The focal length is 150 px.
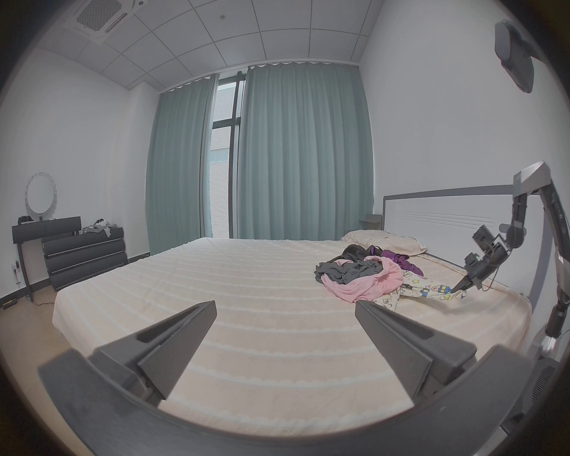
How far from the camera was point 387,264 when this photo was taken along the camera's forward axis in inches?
19.87

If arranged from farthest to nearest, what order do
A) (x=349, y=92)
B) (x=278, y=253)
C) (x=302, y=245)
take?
(x=349, y=92) → (x=302, y=245) → (x=278, y=253)

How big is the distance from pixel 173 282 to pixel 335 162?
1.908m

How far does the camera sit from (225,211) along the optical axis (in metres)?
1.984

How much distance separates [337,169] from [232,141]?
4.683 ft

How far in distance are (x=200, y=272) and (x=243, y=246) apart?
0.562 m

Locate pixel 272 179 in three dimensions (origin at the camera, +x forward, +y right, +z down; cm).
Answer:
(179.4, -15.0, -58.0)

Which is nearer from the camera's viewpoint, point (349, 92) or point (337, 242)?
point (337, 242)

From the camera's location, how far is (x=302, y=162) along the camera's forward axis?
5.716 feet

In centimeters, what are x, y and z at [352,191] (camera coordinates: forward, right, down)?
(177.4, 83.7, -45.0)

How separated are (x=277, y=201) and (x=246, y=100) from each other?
4.897 feet

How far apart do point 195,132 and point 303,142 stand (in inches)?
60.19

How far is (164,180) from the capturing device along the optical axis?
190.5 centimetres

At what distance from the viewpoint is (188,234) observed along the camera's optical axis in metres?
1.957

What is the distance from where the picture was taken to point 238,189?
1.853 m

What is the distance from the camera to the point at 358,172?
1728 mm

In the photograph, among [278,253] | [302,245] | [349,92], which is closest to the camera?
[278,253]

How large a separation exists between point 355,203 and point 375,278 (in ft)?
4.954

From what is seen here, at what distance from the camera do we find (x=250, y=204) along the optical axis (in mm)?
1855

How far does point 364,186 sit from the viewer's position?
1.760m

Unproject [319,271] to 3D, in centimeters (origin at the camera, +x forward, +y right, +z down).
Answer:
(68.3, 15.9, 20.1)

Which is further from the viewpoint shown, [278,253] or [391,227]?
[391,227]
